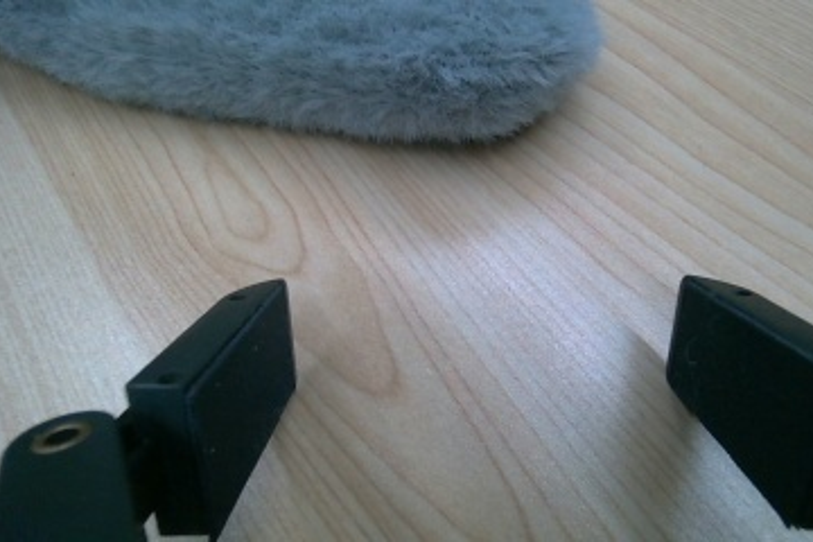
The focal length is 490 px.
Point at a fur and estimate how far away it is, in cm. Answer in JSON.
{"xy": [382, 71], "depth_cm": 10.9}
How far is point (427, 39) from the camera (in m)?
0.106
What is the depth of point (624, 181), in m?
0.127
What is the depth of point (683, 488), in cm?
9.2
